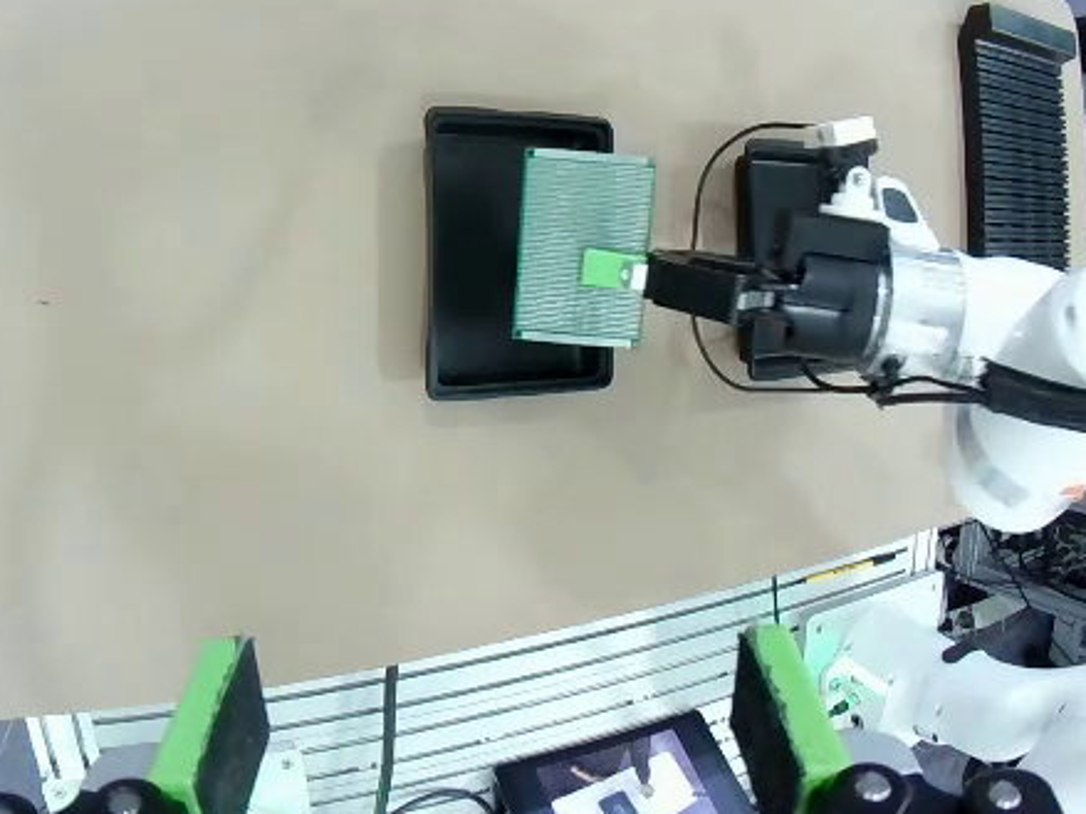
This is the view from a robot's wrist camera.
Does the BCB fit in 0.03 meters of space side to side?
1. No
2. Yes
1.
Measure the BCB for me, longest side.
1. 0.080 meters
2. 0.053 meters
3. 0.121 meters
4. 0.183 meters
3.
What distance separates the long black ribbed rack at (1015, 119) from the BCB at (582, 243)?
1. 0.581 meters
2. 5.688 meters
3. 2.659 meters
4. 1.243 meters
1.
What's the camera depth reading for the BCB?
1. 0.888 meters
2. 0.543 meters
2.
